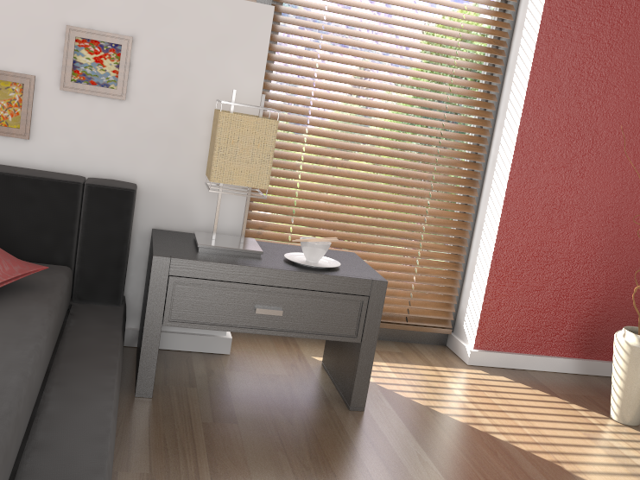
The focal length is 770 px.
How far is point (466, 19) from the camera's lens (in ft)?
9.63

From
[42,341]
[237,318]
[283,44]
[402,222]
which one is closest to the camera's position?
[42,341]

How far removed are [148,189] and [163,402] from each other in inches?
28.6

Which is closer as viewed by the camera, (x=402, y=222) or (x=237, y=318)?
(x=237, y=318)

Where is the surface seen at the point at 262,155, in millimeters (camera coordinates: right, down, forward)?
(-174, -253, 2304)

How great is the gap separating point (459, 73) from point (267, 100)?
29.9 inches

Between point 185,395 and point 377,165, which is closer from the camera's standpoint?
point 185,395

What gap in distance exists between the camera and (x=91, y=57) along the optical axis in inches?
95.5

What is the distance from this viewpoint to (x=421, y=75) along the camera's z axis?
9.69 ft

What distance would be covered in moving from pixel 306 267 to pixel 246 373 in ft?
1.55

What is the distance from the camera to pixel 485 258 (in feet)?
9.94

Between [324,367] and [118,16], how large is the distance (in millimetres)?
1358

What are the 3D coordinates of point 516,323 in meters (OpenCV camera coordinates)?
(0.79, 0.33, 3.06)

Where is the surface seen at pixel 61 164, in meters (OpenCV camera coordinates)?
(-0.83, -0.24, 2.47)

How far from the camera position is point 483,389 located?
277 centimetres

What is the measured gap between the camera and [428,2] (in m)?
2.89

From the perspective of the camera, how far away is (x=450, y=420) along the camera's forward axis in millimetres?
2438

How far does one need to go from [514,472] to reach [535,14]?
5.57 feet

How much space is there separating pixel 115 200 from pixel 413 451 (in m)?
1.16

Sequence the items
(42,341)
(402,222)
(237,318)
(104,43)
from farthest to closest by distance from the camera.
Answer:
(402,222) → (104,43) → (237,318) → (42,341)

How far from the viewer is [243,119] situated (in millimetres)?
2270

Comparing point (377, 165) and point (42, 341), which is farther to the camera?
point (377, 165)

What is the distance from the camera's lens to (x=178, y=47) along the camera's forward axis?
248 cm
